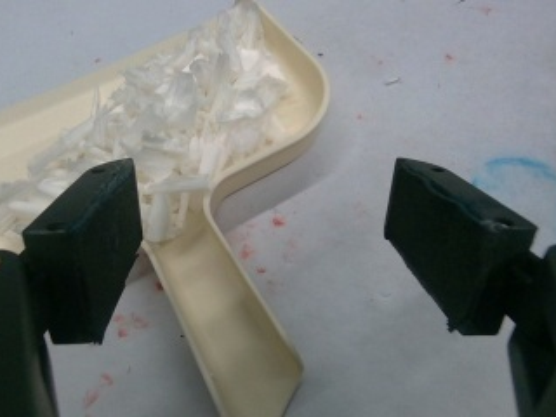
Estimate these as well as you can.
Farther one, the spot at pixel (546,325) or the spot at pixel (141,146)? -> the spot at pixel (141,146)
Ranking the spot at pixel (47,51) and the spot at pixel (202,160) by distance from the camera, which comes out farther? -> the spot at pixel (47,51)
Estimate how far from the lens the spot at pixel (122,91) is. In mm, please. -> 156 mm
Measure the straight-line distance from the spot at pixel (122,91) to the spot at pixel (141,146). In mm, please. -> 35 mm
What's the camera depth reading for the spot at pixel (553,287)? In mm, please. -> 69 mm
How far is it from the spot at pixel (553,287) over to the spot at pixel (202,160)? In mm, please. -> 111 mm
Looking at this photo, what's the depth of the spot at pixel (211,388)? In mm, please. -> 119 mm
